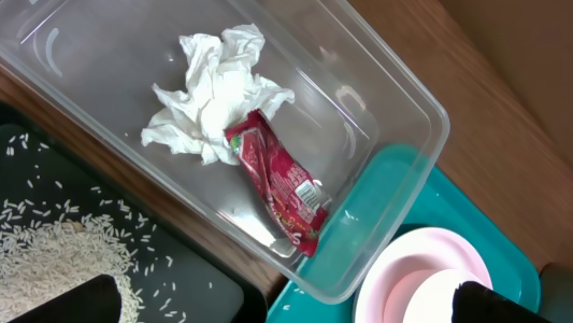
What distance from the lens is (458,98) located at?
0.440 meters

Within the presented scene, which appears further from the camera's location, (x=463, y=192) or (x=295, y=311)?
(x=463, y=192)

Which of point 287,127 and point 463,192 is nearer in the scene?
point 287,127

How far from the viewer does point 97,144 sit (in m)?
0.291

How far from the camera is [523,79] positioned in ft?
1.489

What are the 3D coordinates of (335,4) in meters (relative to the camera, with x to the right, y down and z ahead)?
(0.038, -0.120, 0.270)

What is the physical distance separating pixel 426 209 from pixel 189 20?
1.057 feet

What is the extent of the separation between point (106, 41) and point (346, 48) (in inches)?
8.07

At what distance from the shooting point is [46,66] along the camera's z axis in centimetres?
28.0

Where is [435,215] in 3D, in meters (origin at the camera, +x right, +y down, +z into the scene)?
(0.176, 0.064, 0.407)

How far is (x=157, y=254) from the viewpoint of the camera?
0.974ft

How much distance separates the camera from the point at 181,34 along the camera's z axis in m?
0.321

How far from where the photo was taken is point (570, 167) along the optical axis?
50.4 cm

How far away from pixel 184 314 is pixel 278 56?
25.7 cm

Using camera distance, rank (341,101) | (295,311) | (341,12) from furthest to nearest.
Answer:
(341,101)
(295,311)
(341,12)

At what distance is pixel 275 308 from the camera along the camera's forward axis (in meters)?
0.327

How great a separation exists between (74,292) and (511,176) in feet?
1.697

